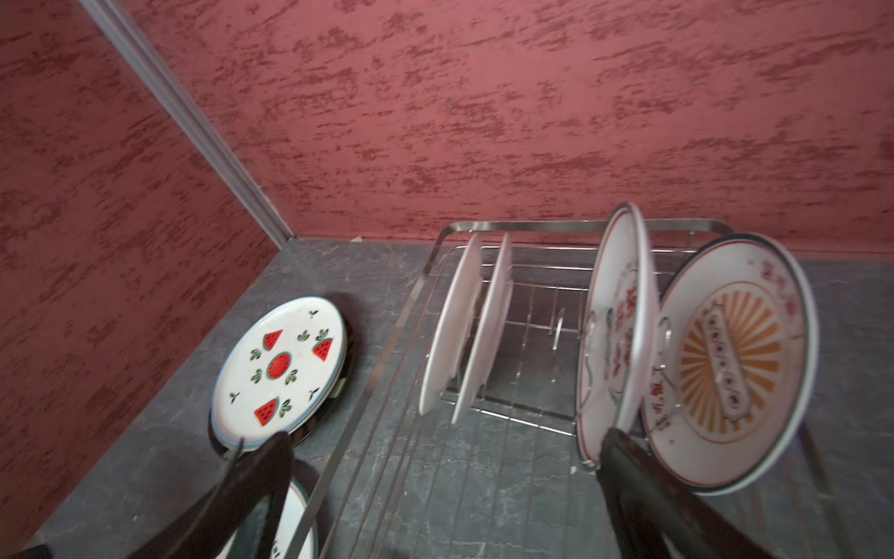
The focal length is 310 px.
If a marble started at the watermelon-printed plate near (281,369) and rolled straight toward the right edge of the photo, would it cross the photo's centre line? Yes.
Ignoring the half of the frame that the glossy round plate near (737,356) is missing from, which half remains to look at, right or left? Right.
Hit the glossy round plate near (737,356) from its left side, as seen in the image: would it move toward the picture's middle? No.
